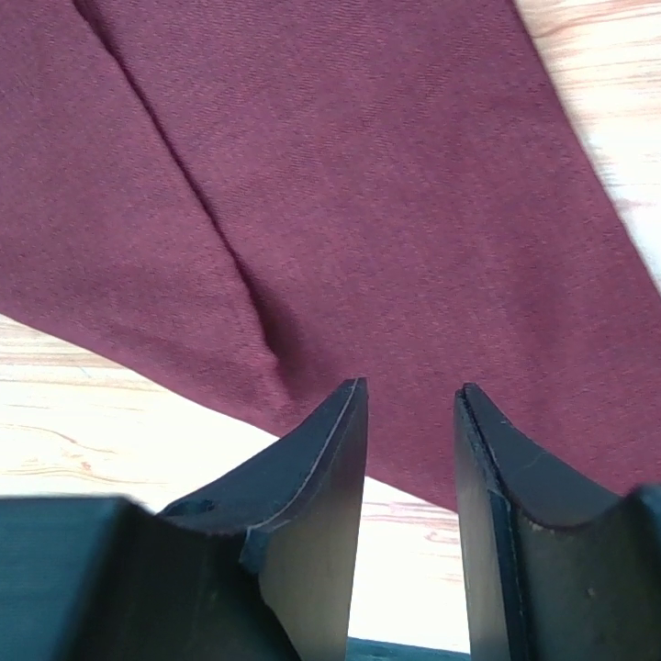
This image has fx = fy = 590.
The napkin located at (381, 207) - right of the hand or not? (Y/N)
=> N.
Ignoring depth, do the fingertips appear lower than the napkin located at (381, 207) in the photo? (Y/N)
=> Y.
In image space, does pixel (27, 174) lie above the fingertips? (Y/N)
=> Y.
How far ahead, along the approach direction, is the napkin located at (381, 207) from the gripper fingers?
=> 101mm.
